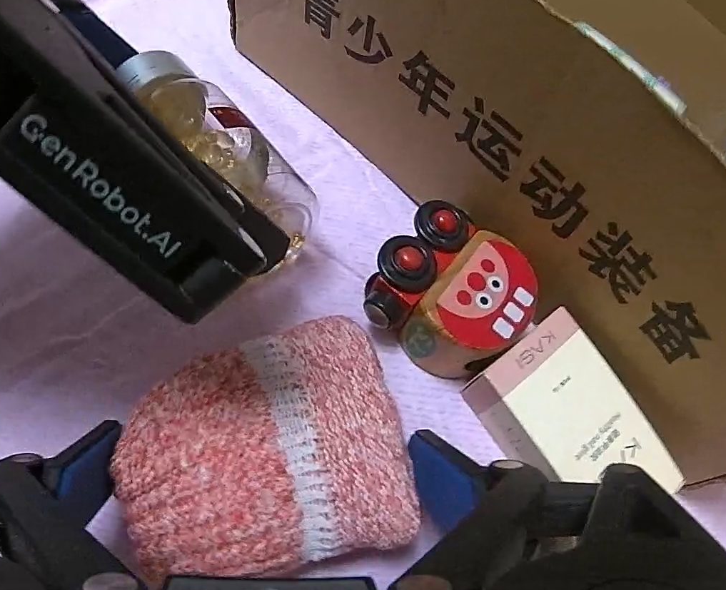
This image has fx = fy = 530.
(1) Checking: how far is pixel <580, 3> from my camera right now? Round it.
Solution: Approximately 12 inches.
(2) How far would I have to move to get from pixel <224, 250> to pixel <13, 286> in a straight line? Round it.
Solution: About 5 inches apart.
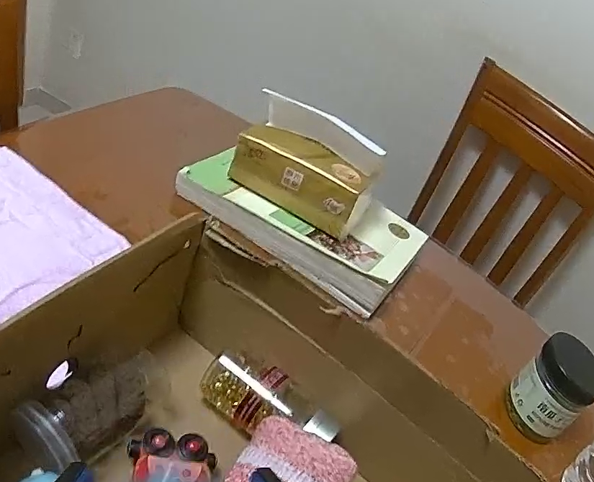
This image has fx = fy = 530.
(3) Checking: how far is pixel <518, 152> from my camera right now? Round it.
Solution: Approximately 43 inches.
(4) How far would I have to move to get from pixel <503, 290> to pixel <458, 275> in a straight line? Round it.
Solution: About 27 inches apart.
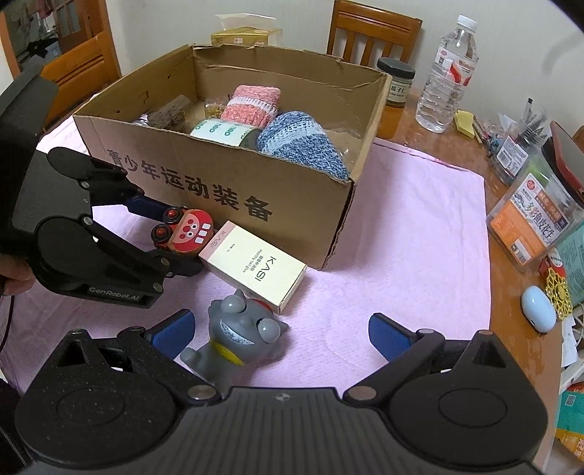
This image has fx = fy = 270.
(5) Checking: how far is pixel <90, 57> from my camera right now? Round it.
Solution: Approximately 17 inches.
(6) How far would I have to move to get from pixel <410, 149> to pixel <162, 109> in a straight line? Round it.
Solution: About 14 inches apart.
